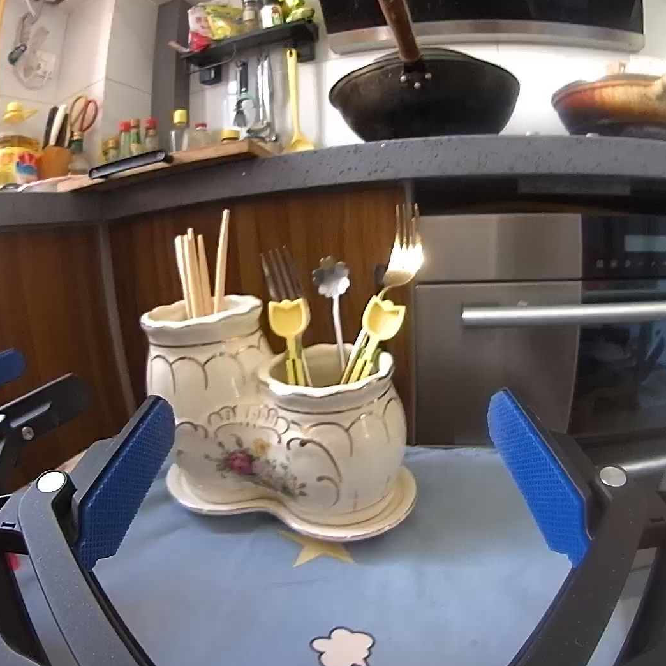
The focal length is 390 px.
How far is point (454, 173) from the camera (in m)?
0.39
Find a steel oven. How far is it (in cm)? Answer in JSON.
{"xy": [632, 321], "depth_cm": 33.7}
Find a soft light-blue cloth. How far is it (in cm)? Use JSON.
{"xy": [448, 592], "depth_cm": 16.4}
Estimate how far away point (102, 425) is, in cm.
53.3
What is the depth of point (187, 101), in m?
1.09
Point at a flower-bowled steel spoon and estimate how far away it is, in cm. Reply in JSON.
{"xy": [331, 278], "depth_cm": 28.5}
